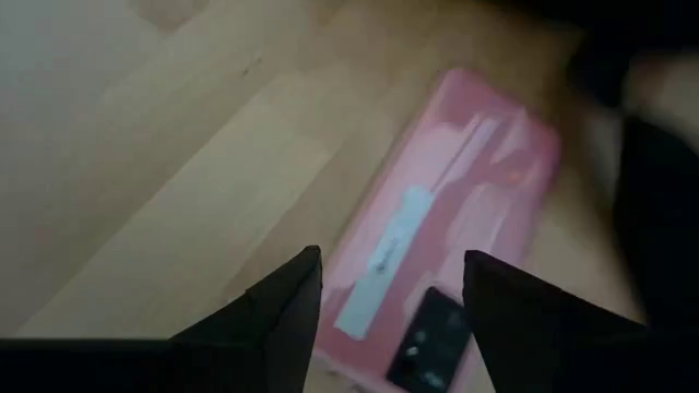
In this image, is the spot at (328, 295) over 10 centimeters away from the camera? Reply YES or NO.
YES
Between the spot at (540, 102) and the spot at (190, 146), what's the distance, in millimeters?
~190 millimeters
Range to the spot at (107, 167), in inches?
~5.4 inches
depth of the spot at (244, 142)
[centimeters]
~15.4 centimeters
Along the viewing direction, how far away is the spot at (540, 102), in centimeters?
~20.5 centimeters
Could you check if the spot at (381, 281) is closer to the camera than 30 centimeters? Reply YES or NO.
YES
